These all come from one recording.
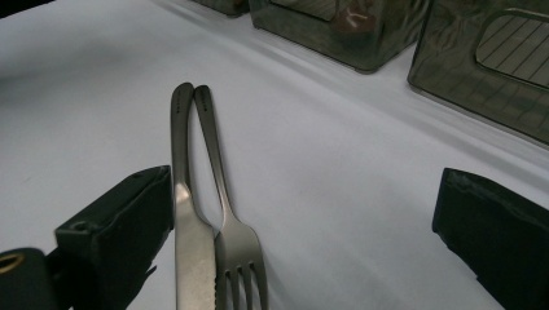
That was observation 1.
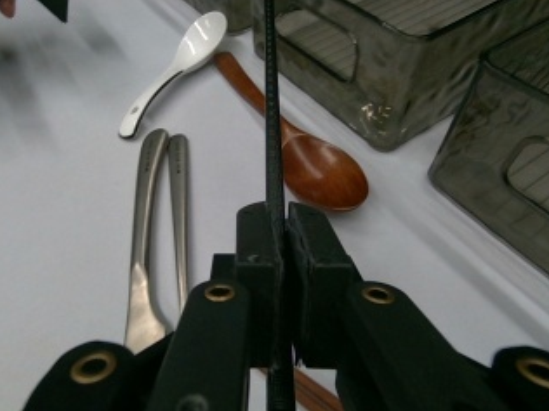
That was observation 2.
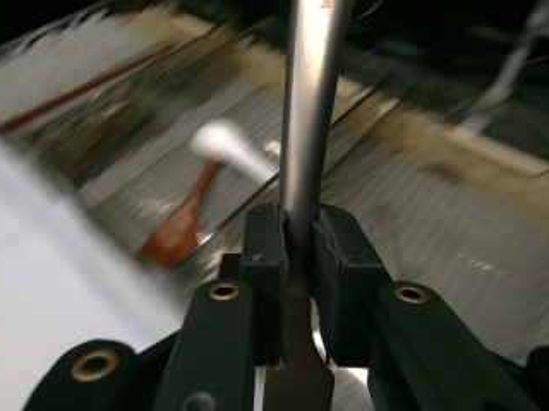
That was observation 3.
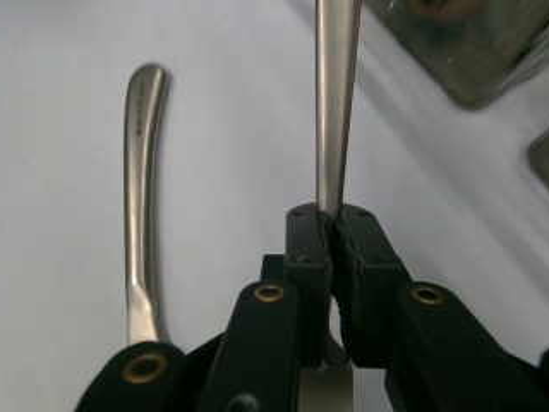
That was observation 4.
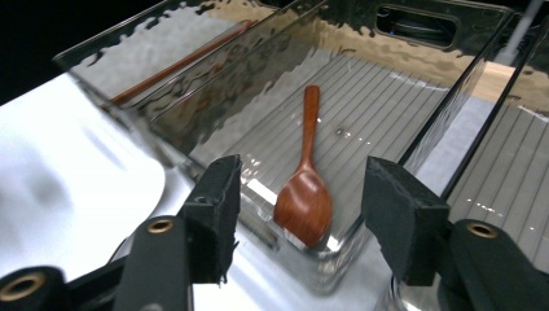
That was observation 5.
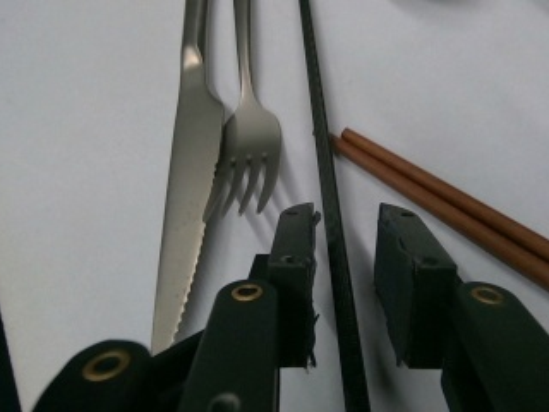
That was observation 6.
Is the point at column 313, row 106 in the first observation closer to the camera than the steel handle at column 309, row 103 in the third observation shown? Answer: No
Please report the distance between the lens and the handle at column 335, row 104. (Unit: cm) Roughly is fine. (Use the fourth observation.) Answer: 8 cm
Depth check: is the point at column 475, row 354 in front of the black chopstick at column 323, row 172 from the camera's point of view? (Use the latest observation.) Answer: Yes
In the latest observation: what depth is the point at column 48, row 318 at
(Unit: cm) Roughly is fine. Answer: 13 cm
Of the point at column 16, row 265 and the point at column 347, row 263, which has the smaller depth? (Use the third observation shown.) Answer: The point at column 347, row 263
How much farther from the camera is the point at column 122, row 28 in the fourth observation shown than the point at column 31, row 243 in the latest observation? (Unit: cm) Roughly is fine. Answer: 5 cm
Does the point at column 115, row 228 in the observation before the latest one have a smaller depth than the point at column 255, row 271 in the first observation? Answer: No
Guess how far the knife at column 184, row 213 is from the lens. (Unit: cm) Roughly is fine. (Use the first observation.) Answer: 15 cm
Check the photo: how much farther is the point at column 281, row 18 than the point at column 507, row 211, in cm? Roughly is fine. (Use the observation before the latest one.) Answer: 9 cm
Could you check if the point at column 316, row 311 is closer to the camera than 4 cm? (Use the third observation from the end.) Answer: No
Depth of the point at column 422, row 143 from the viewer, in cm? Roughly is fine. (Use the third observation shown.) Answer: 35 cm
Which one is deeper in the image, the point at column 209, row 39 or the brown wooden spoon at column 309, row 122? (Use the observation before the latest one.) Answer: The point at column 209, row 39
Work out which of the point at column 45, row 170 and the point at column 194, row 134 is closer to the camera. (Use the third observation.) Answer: The point at column 45, row 170
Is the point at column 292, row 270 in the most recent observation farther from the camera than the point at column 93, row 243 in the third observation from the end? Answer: No
